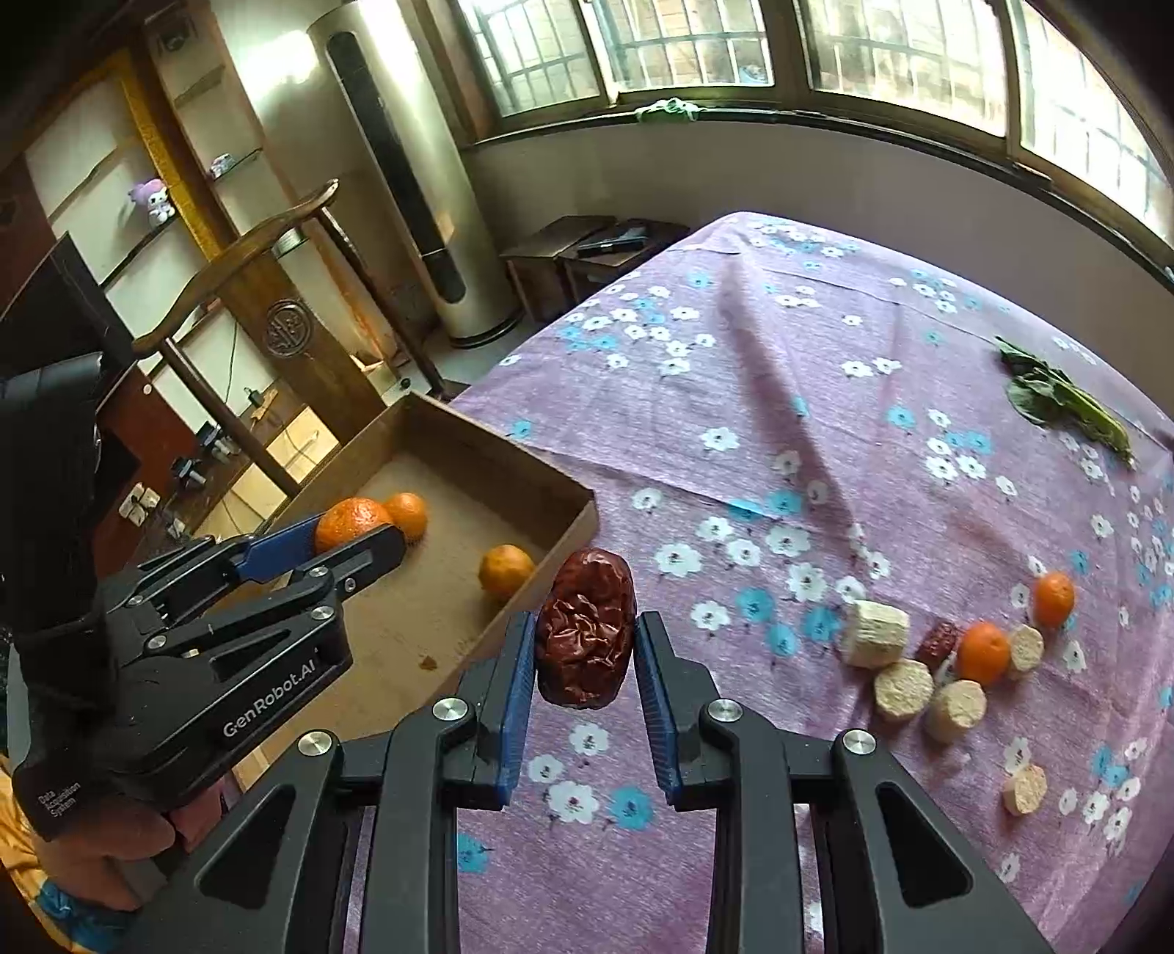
**Sorting the orange at x=356, y=514 and the dark date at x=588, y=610 by pixel x in ascending order, which comes first, the dark date or the orange at x=356, y=514?**
the orange

**In a mirror-image copy of this picture, where would the dark date be relative to the orange at x=356, y=514: right or left?**
left

